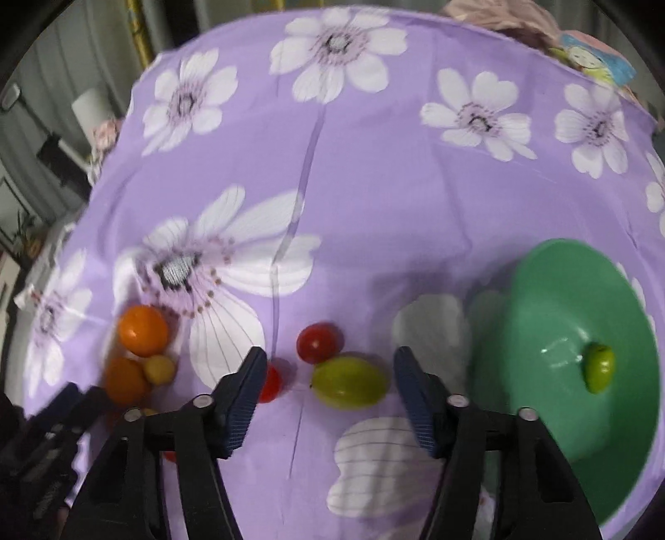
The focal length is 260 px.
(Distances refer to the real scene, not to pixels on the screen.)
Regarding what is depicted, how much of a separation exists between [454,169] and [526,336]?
0.211 meters

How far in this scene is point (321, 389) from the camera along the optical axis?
14.3 centimetres

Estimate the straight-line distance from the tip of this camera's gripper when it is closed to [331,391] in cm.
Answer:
2.7

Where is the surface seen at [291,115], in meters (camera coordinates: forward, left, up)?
(0.359, 0.068, 0.284)

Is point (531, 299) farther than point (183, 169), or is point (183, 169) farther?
point (183, 169)

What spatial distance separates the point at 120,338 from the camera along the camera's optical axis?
16.5 cm

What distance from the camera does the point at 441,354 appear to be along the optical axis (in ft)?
0.473

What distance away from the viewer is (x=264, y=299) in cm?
18.7

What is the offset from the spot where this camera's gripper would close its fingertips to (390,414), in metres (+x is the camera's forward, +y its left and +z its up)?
(0.014, -0.036, -0.045)

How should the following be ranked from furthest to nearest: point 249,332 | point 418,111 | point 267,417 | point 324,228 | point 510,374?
point 418,111
point 324,228
point 249,332
point 267,417
point 510,374

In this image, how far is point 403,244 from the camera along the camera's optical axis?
0.656 ft

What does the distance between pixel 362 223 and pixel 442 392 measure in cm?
17.6

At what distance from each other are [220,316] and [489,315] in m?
0.211

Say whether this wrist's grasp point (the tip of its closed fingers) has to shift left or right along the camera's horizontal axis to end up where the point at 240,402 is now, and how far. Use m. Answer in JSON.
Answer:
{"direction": "left", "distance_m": 0.033}

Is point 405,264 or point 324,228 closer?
point 405,264

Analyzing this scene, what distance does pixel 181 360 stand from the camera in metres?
0.180

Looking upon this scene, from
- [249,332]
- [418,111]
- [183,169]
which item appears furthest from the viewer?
[418,111]

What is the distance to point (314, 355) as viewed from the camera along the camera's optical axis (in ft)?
0.530

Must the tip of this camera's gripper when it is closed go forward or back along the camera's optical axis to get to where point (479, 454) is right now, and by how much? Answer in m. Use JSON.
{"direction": "back", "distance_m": 0.079}

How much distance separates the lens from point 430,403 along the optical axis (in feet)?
0.243

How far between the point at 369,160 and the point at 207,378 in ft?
0.942

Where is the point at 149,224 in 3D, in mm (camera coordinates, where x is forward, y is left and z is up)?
(263, 235, 78)

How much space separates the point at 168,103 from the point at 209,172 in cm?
30.1

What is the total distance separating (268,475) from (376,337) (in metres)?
0.123

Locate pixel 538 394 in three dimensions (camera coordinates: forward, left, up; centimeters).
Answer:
(13.9, -16.4, -8.7)

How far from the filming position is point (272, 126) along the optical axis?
0.348 m

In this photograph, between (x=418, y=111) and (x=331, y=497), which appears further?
(x=418, y=111)
